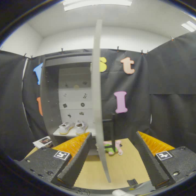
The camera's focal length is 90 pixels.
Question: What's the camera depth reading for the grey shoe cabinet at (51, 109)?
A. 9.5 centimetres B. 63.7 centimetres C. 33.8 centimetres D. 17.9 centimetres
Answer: B.

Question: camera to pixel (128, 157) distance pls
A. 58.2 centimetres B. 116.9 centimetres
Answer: A.

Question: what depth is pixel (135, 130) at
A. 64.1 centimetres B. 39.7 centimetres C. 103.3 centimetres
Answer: C.

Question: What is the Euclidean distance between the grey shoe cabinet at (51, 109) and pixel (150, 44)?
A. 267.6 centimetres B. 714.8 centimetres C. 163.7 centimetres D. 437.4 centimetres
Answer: C.

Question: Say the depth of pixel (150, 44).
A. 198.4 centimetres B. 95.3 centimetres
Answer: B.

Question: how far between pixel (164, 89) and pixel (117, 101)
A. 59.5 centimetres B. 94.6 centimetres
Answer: A.

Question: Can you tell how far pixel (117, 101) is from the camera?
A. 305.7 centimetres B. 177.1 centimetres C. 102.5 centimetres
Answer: C.

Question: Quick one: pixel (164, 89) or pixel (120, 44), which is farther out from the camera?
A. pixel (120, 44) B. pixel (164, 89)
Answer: A.

